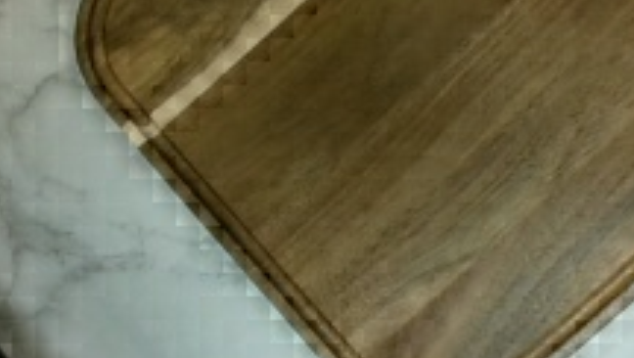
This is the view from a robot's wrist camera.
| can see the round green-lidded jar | No |
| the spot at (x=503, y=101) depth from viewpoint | 45 cm |
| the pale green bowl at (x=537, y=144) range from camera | Not in frame |
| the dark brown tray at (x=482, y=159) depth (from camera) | 45 cm |
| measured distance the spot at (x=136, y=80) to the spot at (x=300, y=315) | 15 cm |
